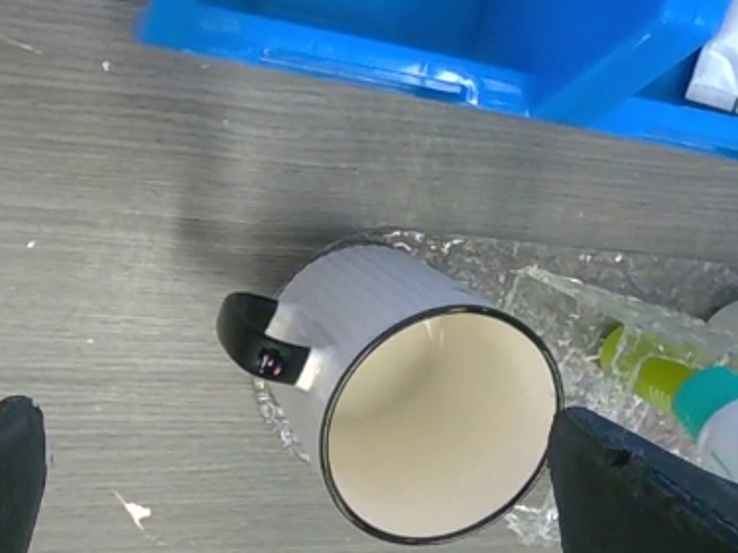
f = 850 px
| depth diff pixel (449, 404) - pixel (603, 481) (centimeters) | 22.7 |
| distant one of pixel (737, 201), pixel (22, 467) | pixel (737, 201) |
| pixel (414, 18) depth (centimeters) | 34.5 |
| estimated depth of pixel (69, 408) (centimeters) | 34.1 |
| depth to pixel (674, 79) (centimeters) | 39.2 |
